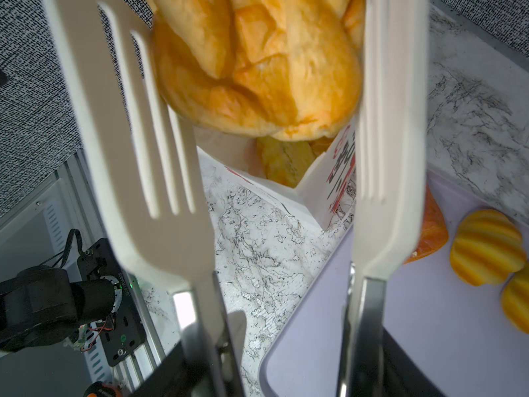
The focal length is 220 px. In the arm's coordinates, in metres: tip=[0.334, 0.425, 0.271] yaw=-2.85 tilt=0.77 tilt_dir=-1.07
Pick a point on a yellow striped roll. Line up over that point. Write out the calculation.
Yellow striped roll: at (488, 255)
Where the gripper would land: (318, 276)
Offset right in the image ≈ 0.200 m
Offset up in the image ≈ 0.026 m
Image right, in the arm's axes = (cos(yaw), sin(yaw)) = (cos(-2.85), sin(-2.85)) = (-0.958, -0.287)
Image up, in the arm's axes = (-sin(yaw), cos(yaw)) = (0.287, -0.958)
Move = offset right × image right + offset up × image up = 0.200 × (-0.958, -0.287) + 0.026 × (0.287, -0.958) = (-0.184, -0.082) m
New position = tip + move = (0.334, 0.425) + (-0.184, -0.082) = (0.150, 0.343) m
Length of the move = √((-0.184)² + (-0.082)²) = 0.201 m
Lined up before the move (within 0.02 m)? 0.201 ≥ 0.02, so no
